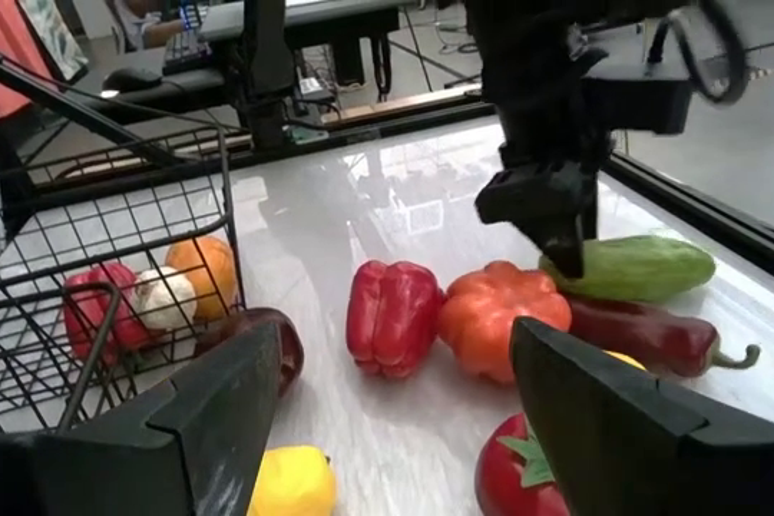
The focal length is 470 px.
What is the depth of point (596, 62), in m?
0.30
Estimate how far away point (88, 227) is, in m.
0.62
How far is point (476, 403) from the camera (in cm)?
31.1
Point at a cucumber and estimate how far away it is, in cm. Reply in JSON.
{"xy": [648, 267], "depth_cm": 34.2}
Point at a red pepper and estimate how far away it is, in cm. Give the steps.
Pixel: (396, 294)
Endpoints: (381, 374), (403, 261)
Size in the image = √((403 - 381)² + (374 - 261)²) = 115 px
True size ≈ 8.0 cm
Depth = focal length × true size / size in the image = 470 × 8.0 / 115 = 32.7 cm
